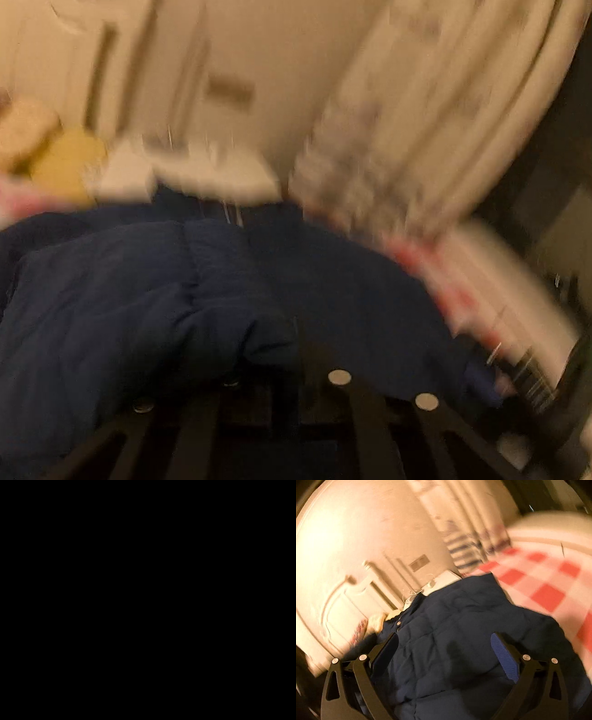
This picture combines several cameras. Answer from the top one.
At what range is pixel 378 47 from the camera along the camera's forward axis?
0.67m

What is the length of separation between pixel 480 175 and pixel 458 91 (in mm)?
244

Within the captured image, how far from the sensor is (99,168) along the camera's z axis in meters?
0.58

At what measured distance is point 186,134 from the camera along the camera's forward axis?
886mm

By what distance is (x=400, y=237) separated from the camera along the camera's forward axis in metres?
0.57

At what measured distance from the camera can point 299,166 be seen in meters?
0.86

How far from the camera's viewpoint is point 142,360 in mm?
62

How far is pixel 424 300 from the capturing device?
12.69 inches

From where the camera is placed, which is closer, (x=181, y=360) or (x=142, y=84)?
(x=181, y=360)

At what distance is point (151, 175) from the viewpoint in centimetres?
63.8

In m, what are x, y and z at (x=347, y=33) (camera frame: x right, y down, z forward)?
(0.198, -0.771, 0.833)

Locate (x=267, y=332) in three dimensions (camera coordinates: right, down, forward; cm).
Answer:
(-0.8, 2.7, 7.9)

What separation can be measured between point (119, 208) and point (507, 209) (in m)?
1.11

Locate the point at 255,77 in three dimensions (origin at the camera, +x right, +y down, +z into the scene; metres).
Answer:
(-0.130, -0.565, 0.852)

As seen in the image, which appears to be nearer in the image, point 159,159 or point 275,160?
point 159,159

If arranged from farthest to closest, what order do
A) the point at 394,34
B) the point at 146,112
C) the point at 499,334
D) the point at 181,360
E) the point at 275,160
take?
1. the point at 275,160
2. the point at 146,112
3. the point at 394,34
4. the point at 499,334
5. the point at 181,360

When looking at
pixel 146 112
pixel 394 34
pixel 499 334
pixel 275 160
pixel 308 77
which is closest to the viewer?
pixel 499 334

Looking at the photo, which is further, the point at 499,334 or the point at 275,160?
the point at 275,160

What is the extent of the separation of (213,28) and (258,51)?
0.573 ft

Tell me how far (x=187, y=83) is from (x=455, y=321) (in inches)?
38.09

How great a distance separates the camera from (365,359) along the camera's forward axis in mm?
198

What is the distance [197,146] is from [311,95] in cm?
45.8

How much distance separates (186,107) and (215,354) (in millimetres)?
961
